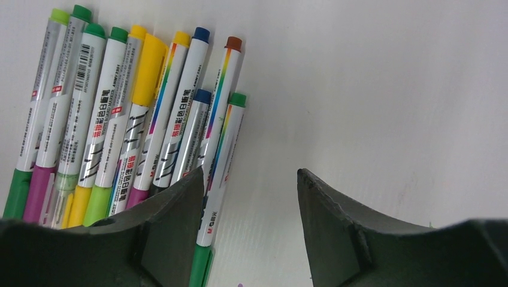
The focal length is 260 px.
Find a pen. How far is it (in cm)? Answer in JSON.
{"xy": [43, 176], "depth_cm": 15.9}
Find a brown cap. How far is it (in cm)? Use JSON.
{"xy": [233, 44], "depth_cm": 15.4}
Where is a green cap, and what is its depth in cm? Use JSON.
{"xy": [118, 35], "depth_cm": 15.1}
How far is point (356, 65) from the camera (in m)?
0.163
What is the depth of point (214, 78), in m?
0.162
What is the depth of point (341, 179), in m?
0.171
